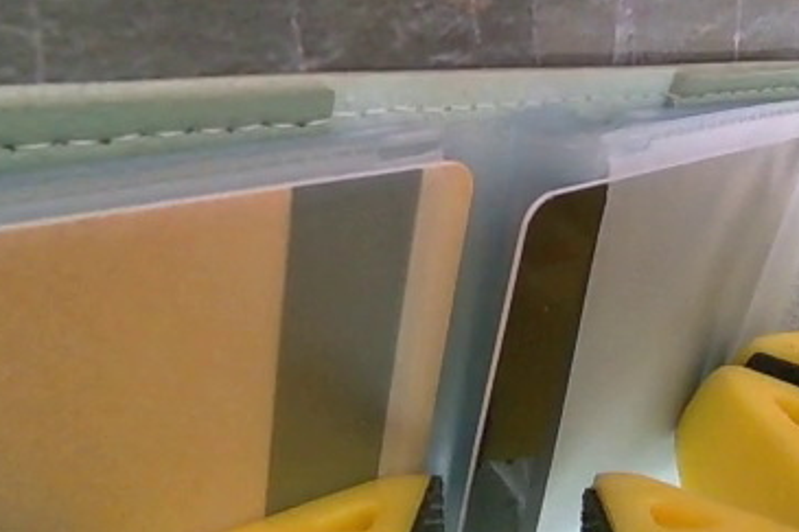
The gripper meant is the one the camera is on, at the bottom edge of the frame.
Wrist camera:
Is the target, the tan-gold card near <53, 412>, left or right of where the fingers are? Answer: left
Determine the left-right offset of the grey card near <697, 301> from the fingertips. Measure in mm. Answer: 24 mm to the right
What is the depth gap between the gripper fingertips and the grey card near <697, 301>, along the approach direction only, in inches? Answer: about 1.0 in
